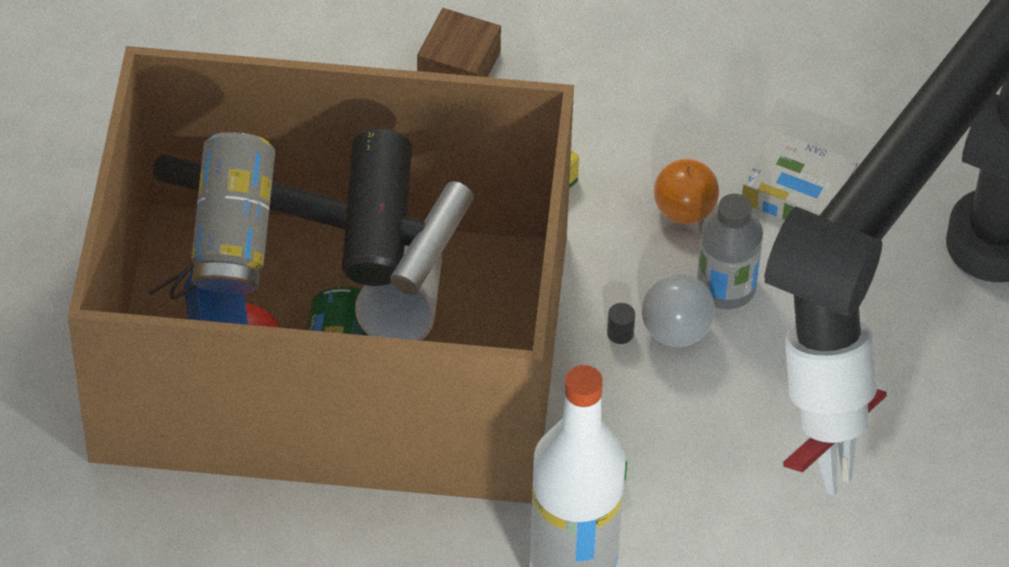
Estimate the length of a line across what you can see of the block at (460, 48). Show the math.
True size ≈ 7.1 cm
Opposite edges: (425, 37), (496, 59)
Size in the image = √((496 − 425)² + (59 − 37)²) = 74 px
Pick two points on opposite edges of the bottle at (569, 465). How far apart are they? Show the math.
True size ≈ 7.5 cm
Opposite edges: (533, 464), (625, 468)
Size in the image = √((625 − 533)² + (468 − 464)²) = 92 px
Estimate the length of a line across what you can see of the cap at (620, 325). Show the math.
True size ≈ 3.8 cm
Opposite edges: (619, 343), (622, 303)
Size in the image = √((622 − 619)² + (343 − 303)²) = 40 px
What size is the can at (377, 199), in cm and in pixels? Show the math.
True size ≈ 14.1 cm
Opposite edges: (370, 285), (383, 128)
Size in the image = √((383 − 370)² + (285 − 128)²) = 158 px
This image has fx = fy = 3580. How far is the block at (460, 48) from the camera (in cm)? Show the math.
Depth = focal length × true size / size in the image = 3580 × 7.1 / 74 = 343.5 cm
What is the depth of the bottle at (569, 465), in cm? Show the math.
Depth = focal length × true size / size in the image = 3580 × 7.5 / 92 = 291.8 cm
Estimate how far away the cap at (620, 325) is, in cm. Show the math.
Depth = focal length × true size / size in the image = 3580 × 3.8 / 40 = 340.1 cm
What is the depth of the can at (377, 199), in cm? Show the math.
Depth = focal length × true size / size in the image = 3580 × 14.1 / 158 = 319.5 cm
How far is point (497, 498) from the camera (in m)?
3.156
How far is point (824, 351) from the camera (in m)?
2.954
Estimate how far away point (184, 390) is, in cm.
306.9
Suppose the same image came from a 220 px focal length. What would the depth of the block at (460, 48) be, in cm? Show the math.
Depth = focal length × true size / size in the image = 220 × 7.1 / 74 = 21.1 cm
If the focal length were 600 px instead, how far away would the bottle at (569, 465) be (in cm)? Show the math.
Depth = focal length × true size / size in the image = 600 × 7.5 / 92 = 48.9 cm
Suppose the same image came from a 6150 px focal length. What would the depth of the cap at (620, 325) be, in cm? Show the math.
Depth = focal length × true size / size in the image = 6150 × 3.8 / 40 = 584.2 cm
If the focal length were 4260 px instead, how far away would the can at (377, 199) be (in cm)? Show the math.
Depth = focal length × true size / size in the image = 4260 × 14.1 / 158 = 380.2 cm
